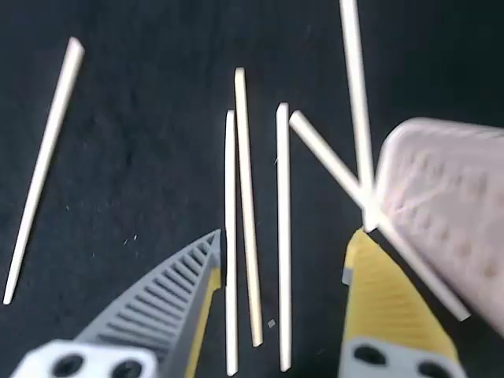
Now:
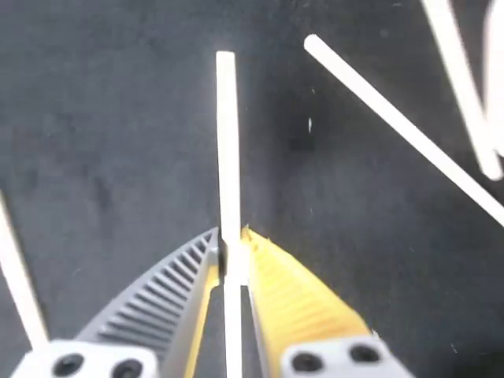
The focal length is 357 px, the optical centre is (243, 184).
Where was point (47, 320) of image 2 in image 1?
[36, 234]
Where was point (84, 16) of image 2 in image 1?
[171, 43]
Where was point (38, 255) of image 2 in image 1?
[57, 181]
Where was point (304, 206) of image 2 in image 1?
[258, 212]
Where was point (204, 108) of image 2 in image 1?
[220, 125]
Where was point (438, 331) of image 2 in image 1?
[316, 334]
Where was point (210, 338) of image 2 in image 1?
hidden
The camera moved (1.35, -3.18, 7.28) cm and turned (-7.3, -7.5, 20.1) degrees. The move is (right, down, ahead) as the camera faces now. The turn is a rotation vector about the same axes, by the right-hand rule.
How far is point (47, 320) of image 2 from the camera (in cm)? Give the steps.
Match in image 1: (36, 234)
Lens distortion: small
Corrected for the turn = (36, 234) rotated by (7.3, 7.5, -20.1) degrees = (116, 242)
Parallax in y = 242 - 320 = -78 px
Pixels from centre = 242 - 184 = 58 px
Depth = (focal length * move down - pixels from centre * move ahead) / parallax = (357 * (-3.18) - 58 * 7.28) / (-78) = (-1135.26 - 422.24) / (-78) = -1557.5 / (-78) = 20.0 cm
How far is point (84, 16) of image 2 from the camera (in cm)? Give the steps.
Match in image 1: (171, 43)
Lens distortion: small
Corrected for the turn = (171, 43) rotated by (7.3, 7.5, -20.1) degrees = (162, 20)
Parallax in x = 162 - 84 = 78 px
Pixels from centre = 162 - 243 = -81 px
Depth = (focal length * move right - pixels from centre * move ahead) / parallax = (357 * 1.35 - (-81) * 7.28) / 78 = (481.95 - (-589.68)) / 78 = 1071.63 / 78 = 13.7 cm
